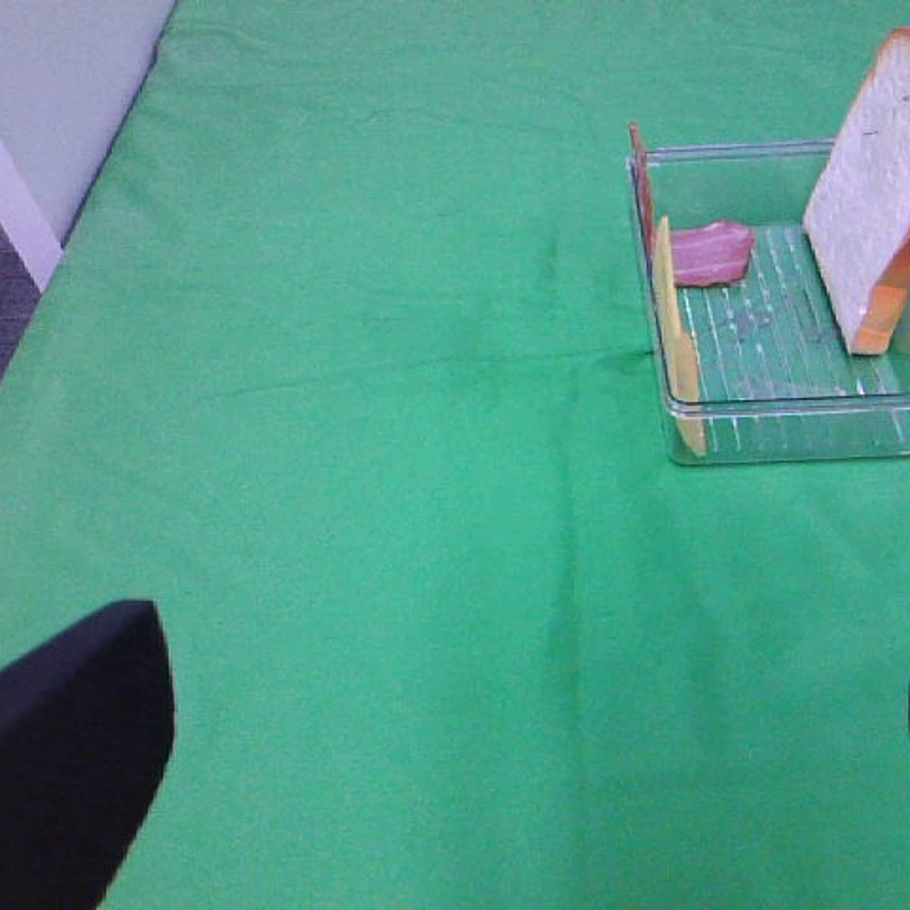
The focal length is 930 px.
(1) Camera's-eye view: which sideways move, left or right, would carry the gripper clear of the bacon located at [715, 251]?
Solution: left
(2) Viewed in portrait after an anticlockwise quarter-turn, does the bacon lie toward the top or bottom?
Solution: top
